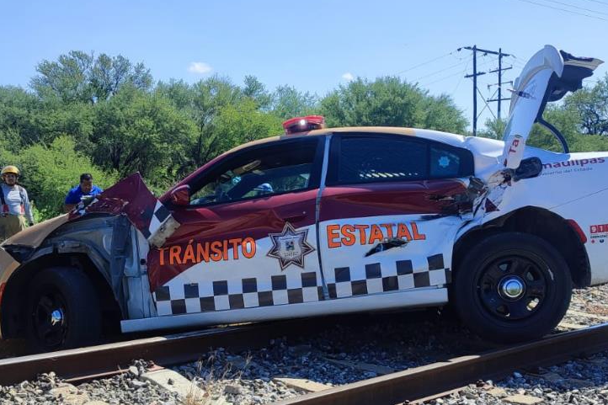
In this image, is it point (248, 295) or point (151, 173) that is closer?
point (248, 295)

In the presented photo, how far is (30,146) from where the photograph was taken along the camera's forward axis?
40.8 m

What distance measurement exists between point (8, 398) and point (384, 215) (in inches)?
113

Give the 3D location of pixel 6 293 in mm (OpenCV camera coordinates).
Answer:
(-2345, 716, 5599)

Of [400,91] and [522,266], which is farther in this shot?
[400,91]

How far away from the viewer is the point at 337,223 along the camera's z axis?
17.7 ft

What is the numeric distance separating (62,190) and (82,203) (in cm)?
2798

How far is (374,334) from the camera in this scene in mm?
6149

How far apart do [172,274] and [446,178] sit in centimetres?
222

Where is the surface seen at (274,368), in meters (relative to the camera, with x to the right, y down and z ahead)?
(-0.21, 1.18, 5.13)

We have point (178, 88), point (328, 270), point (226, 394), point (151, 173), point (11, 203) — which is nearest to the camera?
point (226, 394)

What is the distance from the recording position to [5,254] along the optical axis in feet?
18.6

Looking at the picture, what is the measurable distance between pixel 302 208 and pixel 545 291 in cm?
193

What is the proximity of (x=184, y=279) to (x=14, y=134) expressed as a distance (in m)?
39.1

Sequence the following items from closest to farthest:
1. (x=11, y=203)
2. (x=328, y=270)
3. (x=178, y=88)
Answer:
(x=328, y=270) < (x=11, y=203) < (x=178, y=88)

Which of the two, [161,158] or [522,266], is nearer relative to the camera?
[522,266]

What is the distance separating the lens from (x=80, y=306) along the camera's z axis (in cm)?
540

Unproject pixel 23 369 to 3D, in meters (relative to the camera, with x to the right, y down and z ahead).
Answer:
(-1.79, 1.06, 4.52)

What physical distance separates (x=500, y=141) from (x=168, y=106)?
38.9 meters

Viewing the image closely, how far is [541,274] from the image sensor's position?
5.52 m

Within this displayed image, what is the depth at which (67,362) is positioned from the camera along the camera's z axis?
470cm

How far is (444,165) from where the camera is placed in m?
5.67

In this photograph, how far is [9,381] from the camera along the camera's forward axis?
14.6 ft
